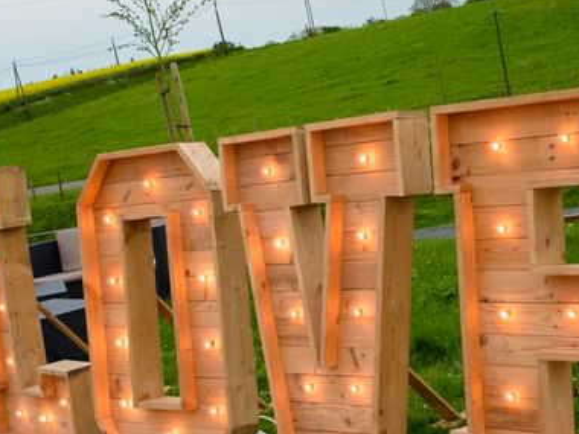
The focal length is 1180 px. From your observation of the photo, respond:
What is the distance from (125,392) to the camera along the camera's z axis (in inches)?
271

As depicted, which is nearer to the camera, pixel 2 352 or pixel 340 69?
pixel 2 352

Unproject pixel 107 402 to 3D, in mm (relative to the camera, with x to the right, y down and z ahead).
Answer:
(-1082, 1104, 6952)

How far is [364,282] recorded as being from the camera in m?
5.52

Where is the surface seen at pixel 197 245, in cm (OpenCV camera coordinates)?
(-50, 16, 641)

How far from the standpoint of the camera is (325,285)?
554 cm

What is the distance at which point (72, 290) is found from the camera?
12740mm

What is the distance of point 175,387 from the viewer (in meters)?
8.33

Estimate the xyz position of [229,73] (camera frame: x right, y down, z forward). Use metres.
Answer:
(-2.07, -4.91, 40.52)

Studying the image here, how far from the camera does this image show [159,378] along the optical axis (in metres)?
6.85

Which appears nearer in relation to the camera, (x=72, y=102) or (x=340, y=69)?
(x=340, y=69)

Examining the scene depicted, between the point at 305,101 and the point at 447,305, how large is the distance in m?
23.2

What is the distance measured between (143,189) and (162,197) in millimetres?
166

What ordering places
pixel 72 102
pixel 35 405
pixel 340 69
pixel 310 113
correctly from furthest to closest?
1. pixel 72 102
2. pixel 340 69
3. pixel 310 113
4. pixel 35 405

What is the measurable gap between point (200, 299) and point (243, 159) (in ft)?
2.91

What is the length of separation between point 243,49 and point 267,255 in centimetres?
4410

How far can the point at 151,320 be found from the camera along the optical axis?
6.83 meters

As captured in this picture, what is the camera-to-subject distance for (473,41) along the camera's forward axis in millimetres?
34125

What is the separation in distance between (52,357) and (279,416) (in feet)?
13.8

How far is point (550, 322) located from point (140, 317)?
9.07ft

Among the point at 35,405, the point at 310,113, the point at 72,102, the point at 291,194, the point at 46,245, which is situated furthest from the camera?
the point at 72,102

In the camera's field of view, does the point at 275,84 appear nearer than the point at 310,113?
No

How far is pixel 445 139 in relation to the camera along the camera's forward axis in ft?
16.9
